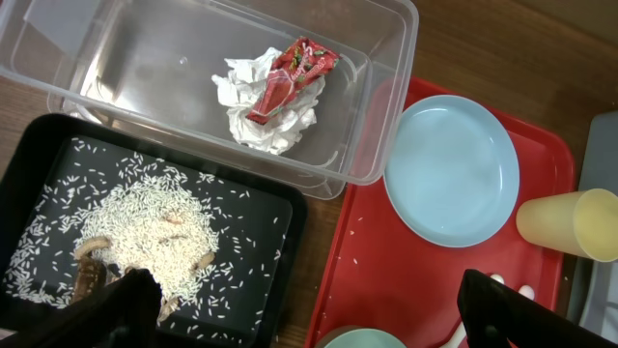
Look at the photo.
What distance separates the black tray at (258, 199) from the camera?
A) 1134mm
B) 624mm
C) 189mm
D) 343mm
D)

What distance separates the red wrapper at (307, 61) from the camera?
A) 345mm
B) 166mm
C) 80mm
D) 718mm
A)

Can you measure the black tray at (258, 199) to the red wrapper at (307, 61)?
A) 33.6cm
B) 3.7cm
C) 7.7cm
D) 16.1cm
D)

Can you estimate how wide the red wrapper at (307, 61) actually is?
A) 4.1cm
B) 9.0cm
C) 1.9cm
A)

